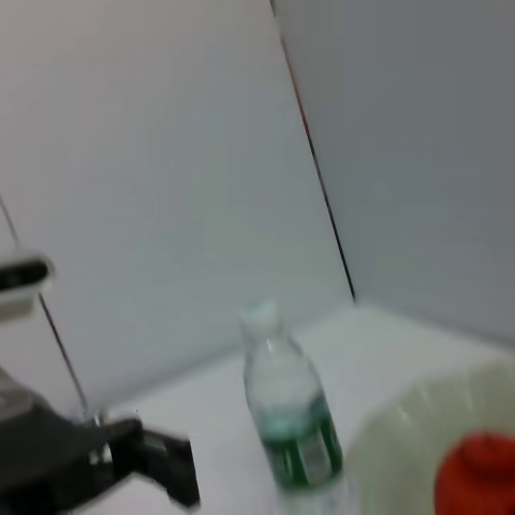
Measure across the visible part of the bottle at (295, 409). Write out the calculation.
Actual span ~ 5.7 cm
Endpoints: (255, 423), (326, 400)
Apparent span = sqrt((326 - 255)**2 + (423 - 400)**2) = 75 px
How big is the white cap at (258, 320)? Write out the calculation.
Actual span ~ 2.9 cm
Endpoints: (242, 326), (279, 313)
Apparent span = sqrt((279 - 242)**2 + (326 - 313)**2) = 39 px
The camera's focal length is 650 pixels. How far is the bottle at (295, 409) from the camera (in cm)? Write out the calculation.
Distance from the camera = focal length * actual span / apparent span = 650 * 5.7 / 75 = 49.4 cm
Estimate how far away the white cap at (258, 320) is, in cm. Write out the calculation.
Distance from the camera = focal length * actual span / apparent span = 650 * 2.9 / 39 = 48.3 cm
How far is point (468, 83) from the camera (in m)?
0.61
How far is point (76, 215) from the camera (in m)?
0.82
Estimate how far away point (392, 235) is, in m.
0.82
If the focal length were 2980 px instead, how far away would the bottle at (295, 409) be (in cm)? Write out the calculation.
Distance from the camera = focal length * actual span / apparent span = 2980 * 5.7 / 75 = 226.5 cm
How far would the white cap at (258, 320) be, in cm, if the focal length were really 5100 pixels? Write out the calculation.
Distance from the camera = focal length * actual span / apparent span = 5100 * 2.9 / 39 = 379.2 cm
